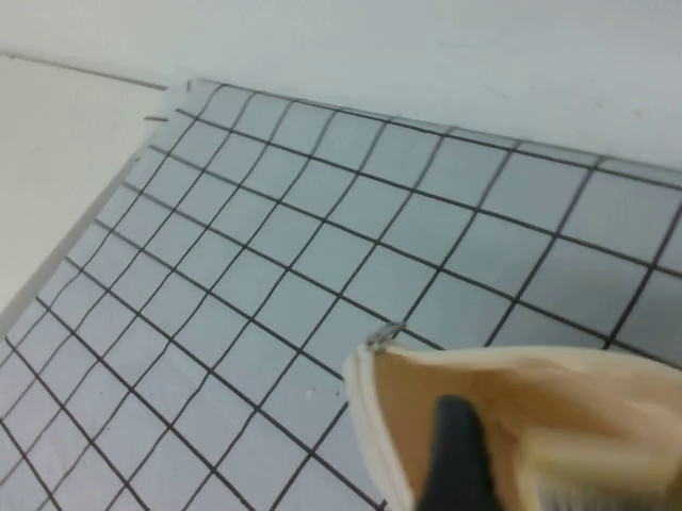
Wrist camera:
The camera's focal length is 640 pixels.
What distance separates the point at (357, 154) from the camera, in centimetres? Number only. 50.6
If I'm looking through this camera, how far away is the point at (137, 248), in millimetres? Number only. 578
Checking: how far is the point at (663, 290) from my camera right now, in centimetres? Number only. 34.2
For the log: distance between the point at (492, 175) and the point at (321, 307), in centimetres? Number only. 14.6
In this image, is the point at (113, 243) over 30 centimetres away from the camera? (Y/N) Y.
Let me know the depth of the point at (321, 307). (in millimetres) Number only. 446
